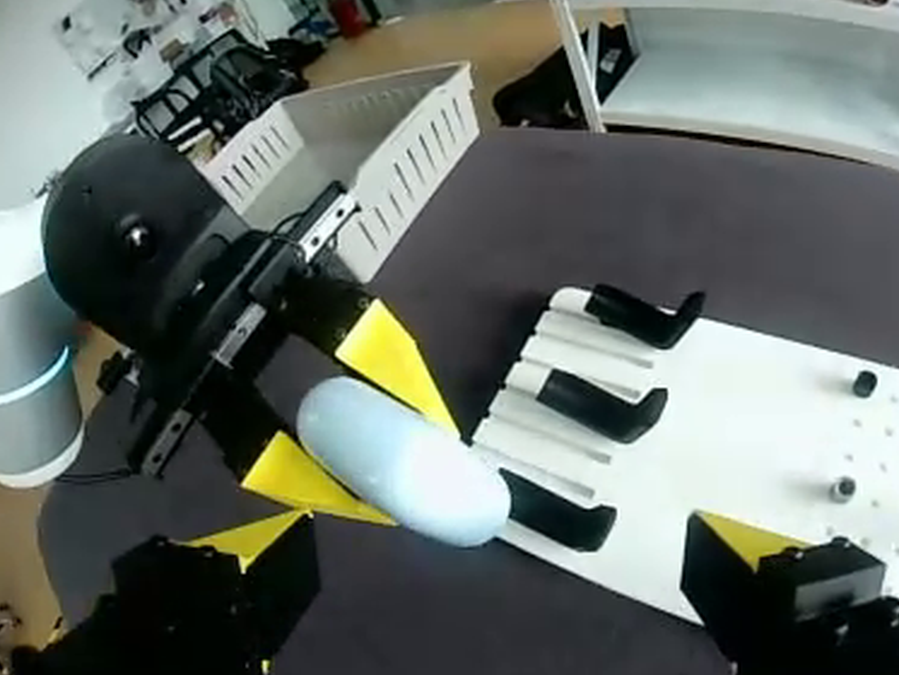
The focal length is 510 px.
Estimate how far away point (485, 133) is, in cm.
49.6
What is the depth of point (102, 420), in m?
0.440
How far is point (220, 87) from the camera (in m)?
2.050
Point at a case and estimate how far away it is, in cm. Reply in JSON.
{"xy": [403, 464], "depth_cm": 10.3}
